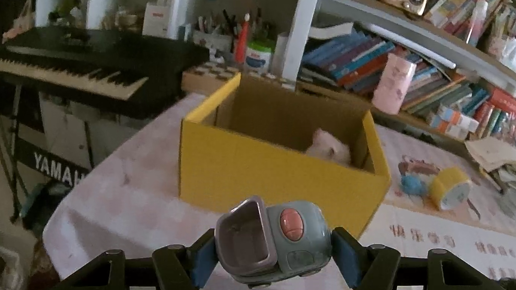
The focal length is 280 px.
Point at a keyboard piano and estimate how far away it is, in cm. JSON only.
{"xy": [87, 64], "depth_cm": 61.3}
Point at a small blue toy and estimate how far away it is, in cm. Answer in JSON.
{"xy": [412, 184], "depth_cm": 49.3}
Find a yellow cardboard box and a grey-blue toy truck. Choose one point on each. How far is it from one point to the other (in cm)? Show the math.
Yellow cardboard box: at (276, 169), depth ≈ 30.0 cm
Grey-blue toy truck: at (276, 241), depth ≈ 12.2 cm
Offset across the image ≈ 2.9 cm
Depth offset = 30.0 − 12.2 = 17.8 cm
Total distance = √(offset across the image² + depth offset²) = √(2.9² + 17.8²) = 18.0 cm
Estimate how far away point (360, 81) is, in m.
0.796
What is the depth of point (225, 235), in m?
0.129
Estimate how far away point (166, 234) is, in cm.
30.1
